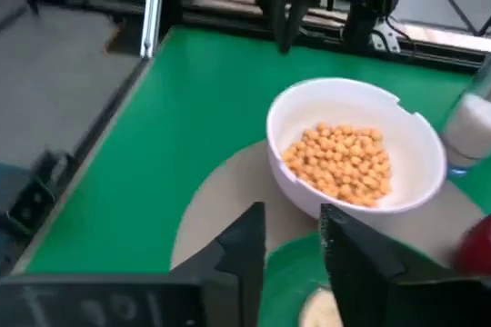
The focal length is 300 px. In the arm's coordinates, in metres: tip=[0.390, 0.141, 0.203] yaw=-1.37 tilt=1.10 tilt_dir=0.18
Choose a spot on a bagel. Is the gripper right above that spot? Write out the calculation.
Bagel: pixel (317, 312)
Going straight down, the gripper lands: below the image
Error right in the image ≈ 0.046 m
Error up in the image ≈ 0.018 m
Image right, in the arm's axes = (cos(yaw), sin(yaw)) = (cos(-1.37), sin(-1.37)) = (0.199, -0.980)
Image up, in the arm's axes = (-sin(yaw), cos(yaw)) = (0.980, 0.199)
Move = error right × image right + error up × image up = 0.046 × (0.199, -0.980) + 0.018 × (0.980, 0.199) = (0.027, -0.041) m
Target = tip + move = (0.390, 0.141) + (0.027, -0.041) = (0.417, 0.100) m
Length of the move = √(0.027² + (-0.041)²) = 0.049 m
Lined up (within 0.02 m)? 0.049 ≥ 0.02, so no
